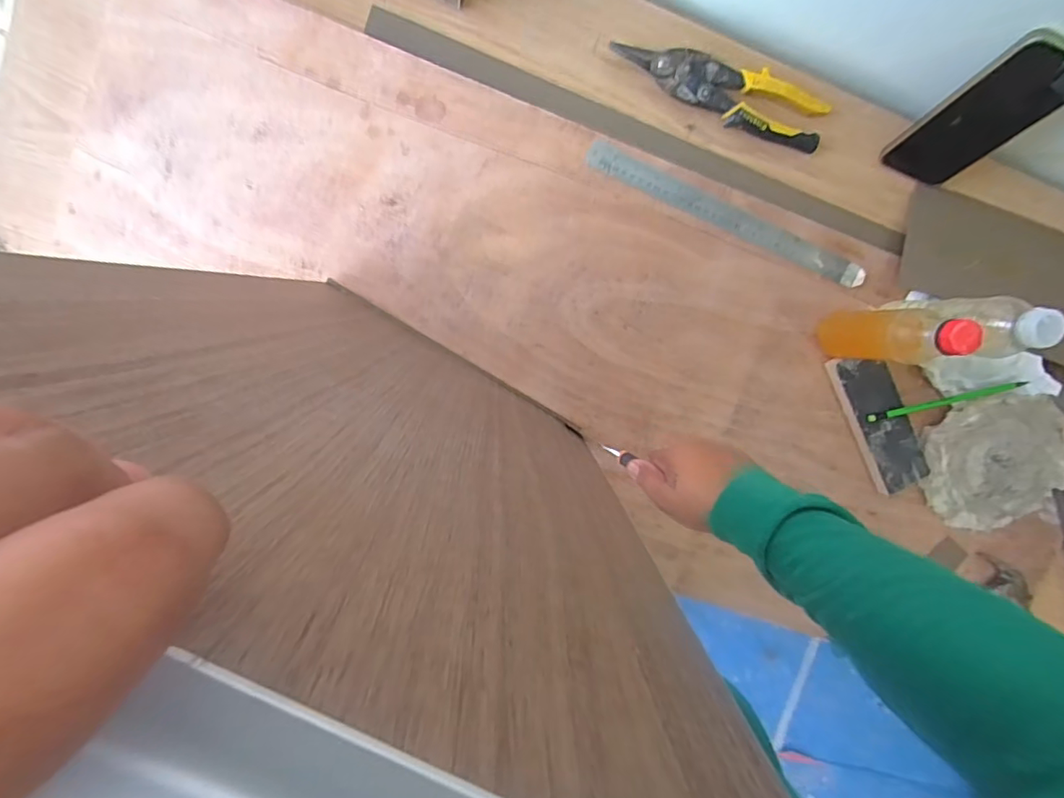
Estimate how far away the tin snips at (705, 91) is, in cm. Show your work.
Endpoints: (608, 45), (824, 116)
True span: about 24.2 cm
Apparent span = sqrt((824 - 608)^2 + (116 - 45)^2) = 227 px
Focal length: about 540 px
Distance from the camera = focal length * true span / apparent span = 540 * 24.2 / 227 = 57.6 cm
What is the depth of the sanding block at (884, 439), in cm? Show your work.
Endpoints: (850, 360), (906, 489)
True span: about 16.2 cm
Apparent span = sqrt((906 - 850)^2 + (489 - 360)^2) = 141 px
Distance from the camera = focal length * true span / apparent span = 540 * 16.2 / 141 = 62.0 cm
